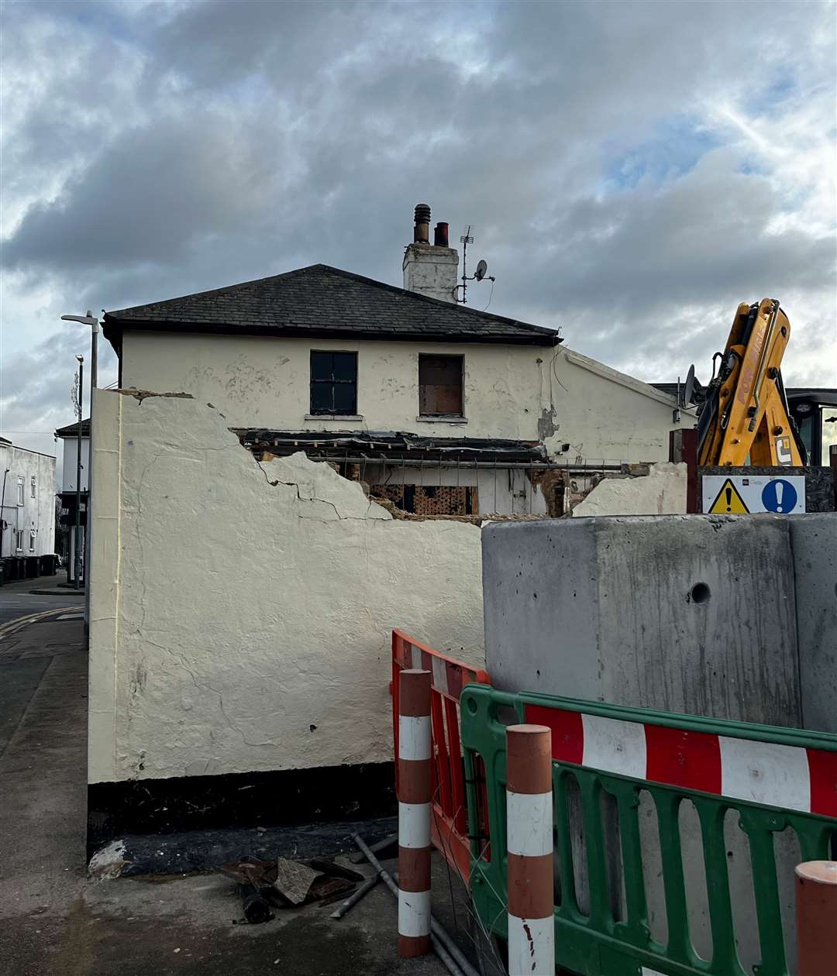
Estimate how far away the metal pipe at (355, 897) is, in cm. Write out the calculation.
Opposite edges: (331, 919), (378, 875)
Physical span ≈ 32.7 cm
Span in the image = √((378 - 331)² + (919 - 875)²) = 64 px
Focal length ≈ 830 px
Distance = focal length · physical span / span in the image = 830 · 32.7 / 64 = 424.1 cm
